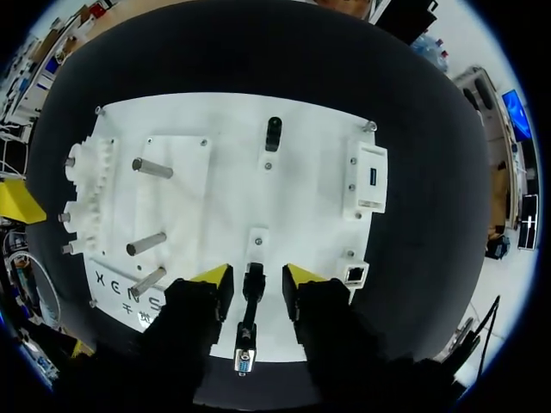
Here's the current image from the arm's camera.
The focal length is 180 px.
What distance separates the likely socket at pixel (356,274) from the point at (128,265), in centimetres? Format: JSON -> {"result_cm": 20.1}
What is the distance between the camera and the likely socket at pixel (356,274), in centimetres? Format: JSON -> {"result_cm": 11.9}
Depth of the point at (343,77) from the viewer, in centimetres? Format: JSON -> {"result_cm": 14.2}
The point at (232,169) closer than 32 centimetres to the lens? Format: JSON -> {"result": true}
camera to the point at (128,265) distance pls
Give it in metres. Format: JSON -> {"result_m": 0.130}
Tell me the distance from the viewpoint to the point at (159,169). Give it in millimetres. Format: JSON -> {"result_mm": 105}
